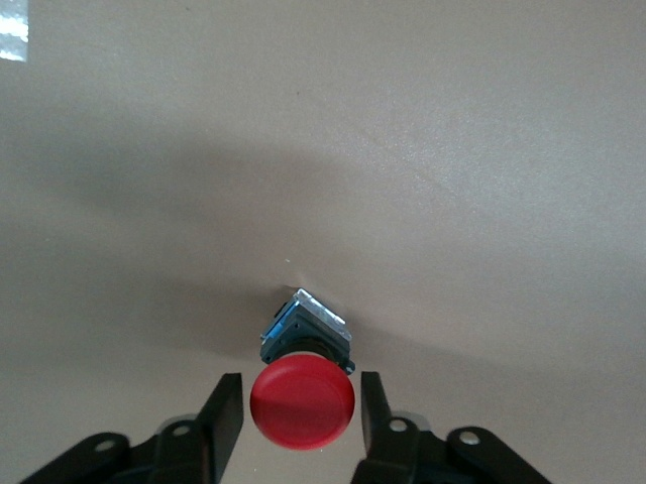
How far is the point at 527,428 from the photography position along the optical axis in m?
0.23

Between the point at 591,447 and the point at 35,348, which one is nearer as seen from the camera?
the point at 35,348

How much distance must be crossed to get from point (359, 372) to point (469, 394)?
66mm

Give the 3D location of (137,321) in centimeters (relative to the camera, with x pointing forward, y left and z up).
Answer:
(21.0, 10.1, -4.0)

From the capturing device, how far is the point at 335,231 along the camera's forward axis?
20.3cm

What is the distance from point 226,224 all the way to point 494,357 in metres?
0.17

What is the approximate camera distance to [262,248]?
0.667ft

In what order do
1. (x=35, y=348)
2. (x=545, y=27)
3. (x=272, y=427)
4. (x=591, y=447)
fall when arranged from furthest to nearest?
(x=591, y=447) > (x=35, y=348) > (x=545, y=27) > (x=272, y=427)

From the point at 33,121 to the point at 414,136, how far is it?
18.5cm

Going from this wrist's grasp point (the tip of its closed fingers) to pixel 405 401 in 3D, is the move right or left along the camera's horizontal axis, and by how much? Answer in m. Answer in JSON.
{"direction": "right", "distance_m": 0.056}

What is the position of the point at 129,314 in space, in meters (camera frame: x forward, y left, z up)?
(0.209, 0.105, -0.036)

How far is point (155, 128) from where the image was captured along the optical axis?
189mm

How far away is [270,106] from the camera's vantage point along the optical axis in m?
0.19

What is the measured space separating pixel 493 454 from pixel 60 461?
11.2 cm

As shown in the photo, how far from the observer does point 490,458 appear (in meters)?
0.10

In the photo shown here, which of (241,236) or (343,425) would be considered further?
(241,236)

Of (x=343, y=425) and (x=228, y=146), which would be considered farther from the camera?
(x=228, y=146)

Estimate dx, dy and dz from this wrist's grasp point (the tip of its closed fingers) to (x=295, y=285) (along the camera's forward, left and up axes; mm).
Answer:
(44, 6, 41)

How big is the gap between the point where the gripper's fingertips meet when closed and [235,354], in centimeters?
6.5

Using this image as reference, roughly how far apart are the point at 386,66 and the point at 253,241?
4.26 inches

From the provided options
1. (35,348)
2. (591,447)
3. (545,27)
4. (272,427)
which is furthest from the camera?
(591,447)

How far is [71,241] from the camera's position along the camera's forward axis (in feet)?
0.65

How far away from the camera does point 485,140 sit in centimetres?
19.6

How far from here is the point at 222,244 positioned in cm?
20.2

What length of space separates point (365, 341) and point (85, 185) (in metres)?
0.17

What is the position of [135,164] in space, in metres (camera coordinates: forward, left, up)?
(0.193, 0.094, 0.040)

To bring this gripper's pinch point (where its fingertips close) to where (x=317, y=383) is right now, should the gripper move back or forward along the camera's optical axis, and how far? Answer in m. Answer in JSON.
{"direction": "back", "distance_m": 0.026}
